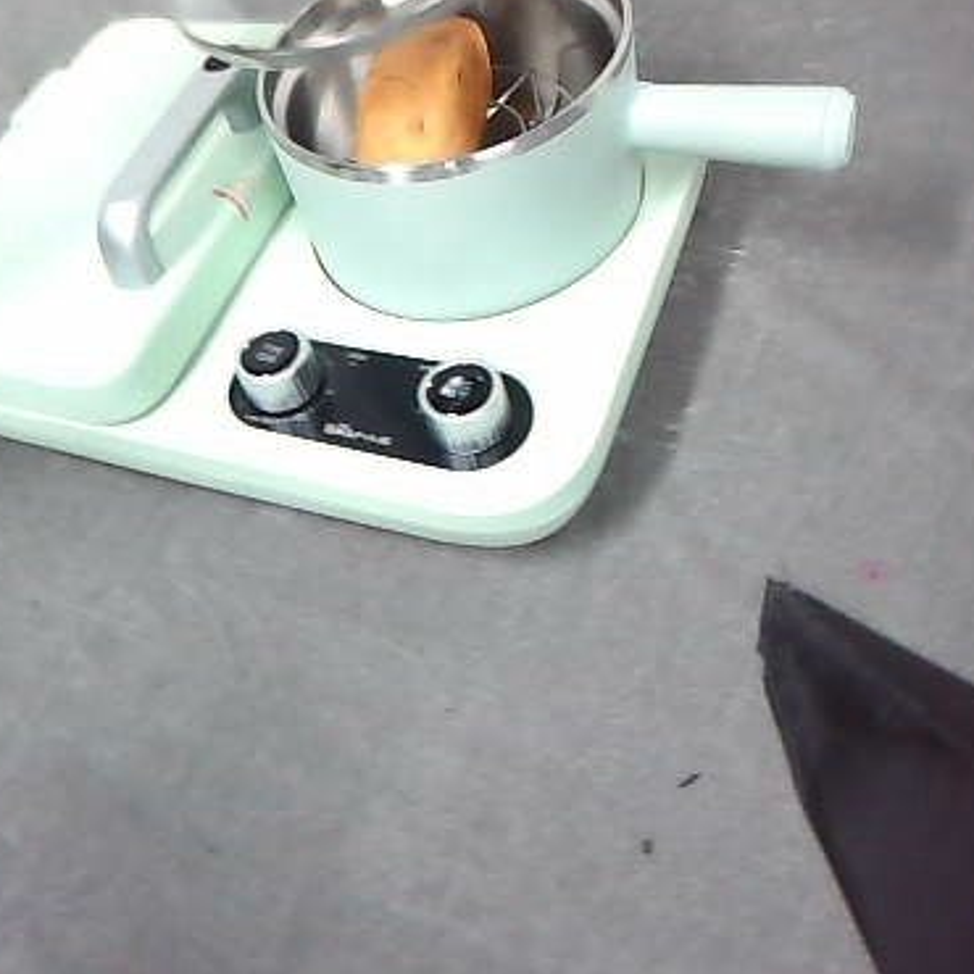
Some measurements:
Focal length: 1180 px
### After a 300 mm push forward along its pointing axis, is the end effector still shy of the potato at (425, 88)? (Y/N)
Y

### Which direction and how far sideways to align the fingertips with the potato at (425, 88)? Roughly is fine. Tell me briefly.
It's 44 mm right.

